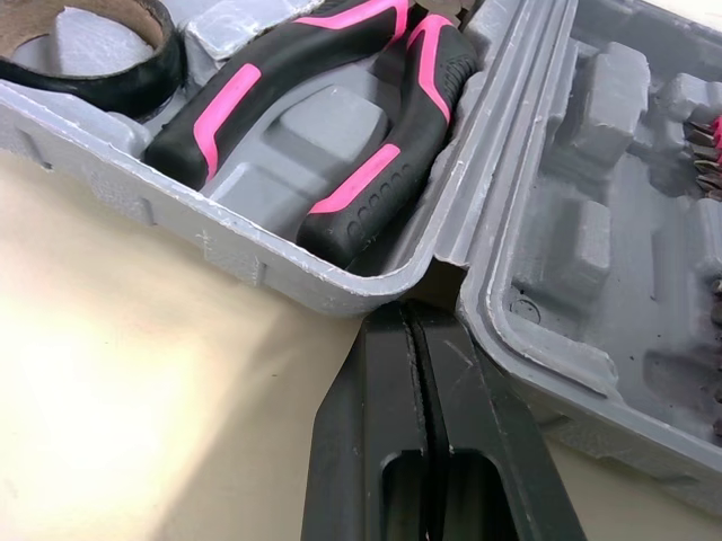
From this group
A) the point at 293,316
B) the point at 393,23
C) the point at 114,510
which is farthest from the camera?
the point at 393,23

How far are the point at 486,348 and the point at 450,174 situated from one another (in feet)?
0.122

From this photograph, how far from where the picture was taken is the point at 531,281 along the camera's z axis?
0.114 m

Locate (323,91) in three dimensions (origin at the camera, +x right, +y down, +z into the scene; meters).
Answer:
(-0.012, -0.047, 0.117)

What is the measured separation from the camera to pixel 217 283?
0.103 metres

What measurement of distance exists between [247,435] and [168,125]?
0.205 ft

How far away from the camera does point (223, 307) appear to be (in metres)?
0.101

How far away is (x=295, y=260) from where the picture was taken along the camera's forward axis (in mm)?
73

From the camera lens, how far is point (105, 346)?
0.090m

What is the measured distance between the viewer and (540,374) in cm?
7.7

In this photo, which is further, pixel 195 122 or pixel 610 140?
pixel 610 140

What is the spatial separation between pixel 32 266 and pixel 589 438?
117 millimetres

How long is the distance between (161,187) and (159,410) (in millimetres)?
44

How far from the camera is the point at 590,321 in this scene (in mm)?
114

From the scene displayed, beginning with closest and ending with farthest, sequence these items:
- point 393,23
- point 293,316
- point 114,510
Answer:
point 114,510 < point 293,316 < point 393,23

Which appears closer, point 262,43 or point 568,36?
point 262,43

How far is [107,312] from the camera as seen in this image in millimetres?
93

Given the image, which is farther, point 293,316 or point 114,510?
point 293,316

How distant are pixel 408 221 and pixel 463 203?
12 mm

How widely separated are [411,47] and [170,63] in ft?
0.209

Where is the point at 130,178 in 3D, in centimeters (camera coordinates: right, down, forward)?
(-3.9, -1.6, 7.4)

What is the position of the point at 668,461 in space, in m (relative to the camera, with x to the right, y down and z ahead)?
(0.052, 0.033, 0.078)

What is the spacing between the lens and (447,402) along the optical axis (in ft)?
0.201
